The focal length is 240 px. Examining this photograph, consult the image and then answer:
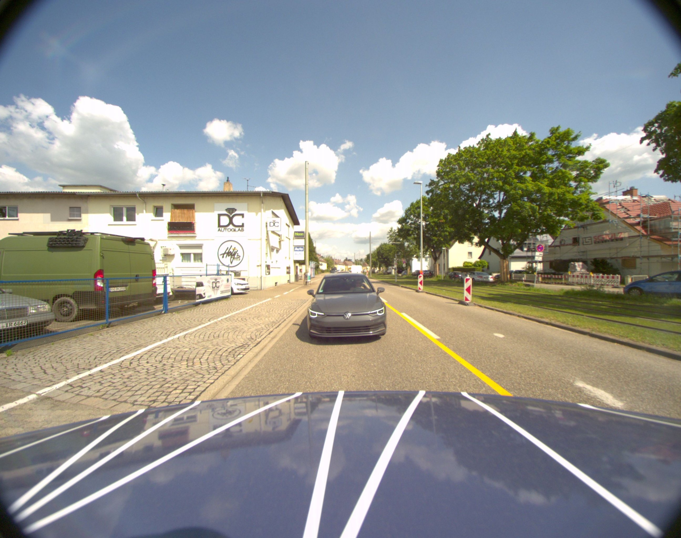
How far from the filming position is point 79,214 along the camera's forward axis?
17914 mm

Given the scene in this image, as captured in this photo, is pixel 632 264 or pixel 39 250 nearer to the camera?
pixel 39 250

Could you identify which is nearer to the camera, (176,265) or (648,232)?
(176,265)

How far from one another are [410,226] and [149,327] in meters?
37.5

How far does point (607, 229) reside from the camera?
26372 millimetres

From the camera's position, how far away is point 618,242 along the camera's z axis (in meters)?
24.5

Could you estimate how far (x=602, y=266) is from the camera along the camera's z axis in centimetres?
2542

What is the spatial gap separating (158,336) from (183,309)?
10.9 ft

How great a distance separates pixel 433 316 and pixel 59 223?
87.5 feet

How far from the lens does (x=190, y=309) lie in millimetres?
9905

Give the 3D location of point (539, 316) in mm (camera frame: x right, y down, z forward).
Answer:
(6892, 1552, 8346)

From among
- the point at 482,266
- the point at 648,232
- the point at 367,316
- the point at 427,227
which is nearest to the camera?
the point at 367,316

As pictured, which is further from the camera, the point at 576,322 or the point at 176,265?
the point at 176,265

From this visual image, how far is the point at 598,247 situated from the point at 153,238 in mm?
43438

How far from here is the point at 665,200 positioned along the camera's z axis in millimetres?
27654

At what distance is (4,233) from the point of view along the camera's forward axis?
1794 centimetres

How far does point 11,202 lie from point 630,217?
175 ft

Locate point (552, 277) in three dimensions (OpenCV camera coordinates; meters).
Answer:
(23.07, 0.67, 26.12)

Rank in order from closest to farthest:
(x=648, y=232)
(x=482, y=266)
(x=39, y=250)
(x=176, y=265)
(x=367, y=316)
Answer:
(x=367, y=316) < (x=39, y=250) < (x=176, y=265) < (x=648, y=232) < (x=482, y=266)

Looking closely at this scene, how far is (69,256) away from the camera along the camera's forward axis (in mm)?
6646

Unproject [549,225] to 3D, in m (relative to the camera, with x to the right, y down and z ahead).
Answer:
(19.34, -4.28, 22.25)

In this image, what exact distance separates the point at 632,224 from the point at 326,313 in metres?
36.2

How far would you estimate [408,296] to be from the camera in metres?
14.4
